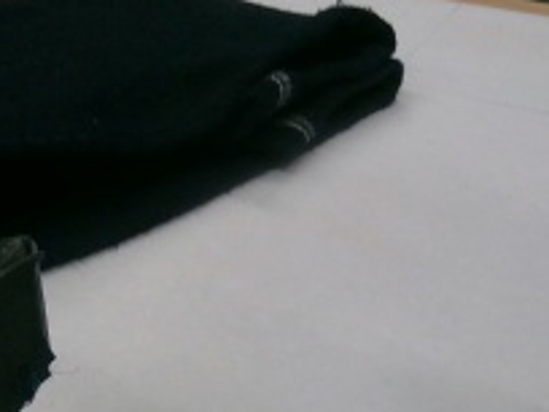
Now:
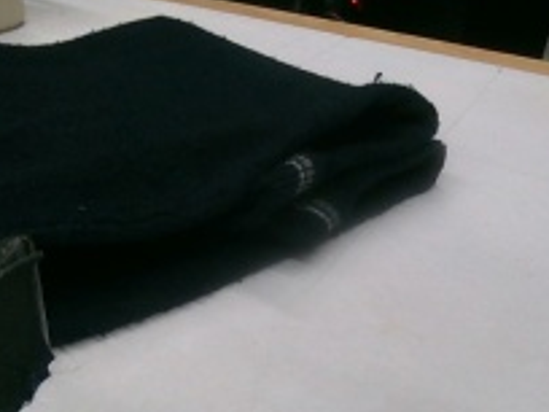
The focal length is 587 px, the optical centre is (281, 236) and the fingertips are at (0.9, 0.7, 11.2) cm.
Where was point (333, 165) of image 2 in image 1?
[307, 82]
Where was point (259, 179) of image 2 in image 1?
[245, 92]
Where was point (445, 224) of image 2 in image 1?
[409, 137]
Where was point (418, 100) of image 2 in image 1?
[376, 22]
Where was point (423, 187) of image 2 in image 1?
[385, 102]
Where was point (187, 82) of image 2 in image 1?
[151, 23]
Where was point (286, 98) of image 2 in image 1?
[254, 29]
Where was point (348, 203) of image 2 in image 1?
[322, 117]
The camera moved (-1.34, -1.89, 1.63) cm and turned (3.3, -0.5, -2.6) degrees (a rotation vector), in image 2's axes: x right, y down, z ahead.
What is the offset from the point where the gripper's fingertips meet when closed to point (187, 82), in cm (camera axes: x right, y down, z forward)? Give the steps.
Same point in image 1: (151, 23)
Lens distortion: small
Without the rotation = (151, 23) rotated by (-3.3, 0.5, 2.6) degrees = (168, 55)
Shift in y = 55 - 82 = -27 px
Pixels from centre = 55 - 236 = -181 px
Depth = (focal length · move down - pixels from centre · move ahead) / shift = (587 · (-1.89) - (-181) · 1.63) / (-27) = (-1109.43 - (-295.03)) / (-27) = -814.4 / (-27) = 30.2 cm
Right of the camera = (x - centre x) · depth / focal length = (187 - 281) · 30.2 / 587 = -4.8 cm
Down from the camera = (y - centre y) · depth / focal length = (82 - 236) · 30.2 / 587 = -7.9 cm
From the fingertips = (right, down, depth) - fingertips = (-4.8, -7.9, 30.2) - (0.9, 0.7, 11.2) = (-5.7, -8.6, 19.0) cm
Would the fingertips close on that exact spot? no
